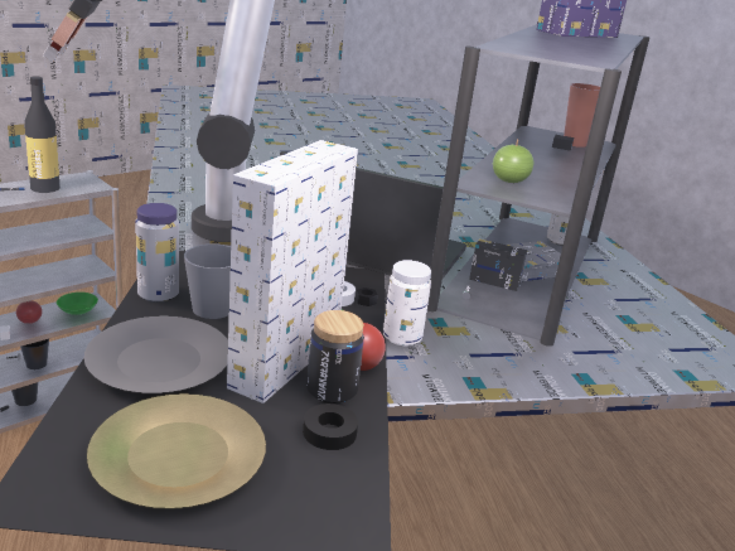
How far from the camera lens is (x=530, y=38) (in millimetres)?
1212

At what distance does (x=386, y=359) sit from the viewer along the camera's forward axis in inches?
42.11

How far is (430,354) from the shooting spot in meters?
1.098

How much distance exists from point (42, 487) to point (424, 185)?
717 mm

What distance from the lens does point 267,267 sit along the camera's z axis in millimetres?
861

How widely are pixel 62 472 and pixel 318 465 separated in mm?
280

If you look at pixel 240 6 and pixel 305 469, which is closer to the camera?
pixel 305 469

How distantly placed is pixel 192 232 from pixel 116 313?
1.107 ft

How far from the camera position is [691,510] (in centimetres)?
214.1

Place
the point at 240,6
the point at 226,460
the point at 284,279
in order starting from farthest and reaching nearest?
the point at 240,6
the point at 284,279
the point at 226,460

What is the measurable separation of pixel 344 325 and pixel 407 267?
0.617 ft

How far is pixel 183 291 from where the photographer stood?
1.188 m

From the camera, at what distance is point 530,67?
1.508 m

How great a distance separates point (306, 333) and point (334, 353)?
94mm

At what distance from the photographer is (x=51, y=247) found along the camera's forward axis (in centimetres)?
198.0

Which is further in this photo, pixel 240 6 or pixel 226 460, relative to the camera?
pixel 240 6

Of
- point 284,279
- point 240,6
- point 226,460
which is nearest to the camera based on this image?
point 226,460

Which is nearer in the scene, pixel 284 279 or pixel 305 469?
pixel 305 469

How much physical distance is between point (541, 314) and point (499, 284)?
0.107 m

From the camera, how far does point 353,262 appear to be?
134.6cm

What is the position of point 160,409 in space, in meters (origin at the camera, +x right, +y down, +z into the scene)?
(-0.252, 0.163, 0.891)

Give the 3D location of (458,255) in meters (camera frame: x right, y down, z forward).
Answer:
(0.174, -0.039, 1.419)

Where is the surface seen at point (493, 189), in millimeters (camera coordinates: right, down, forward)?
(196, -133, 1147)
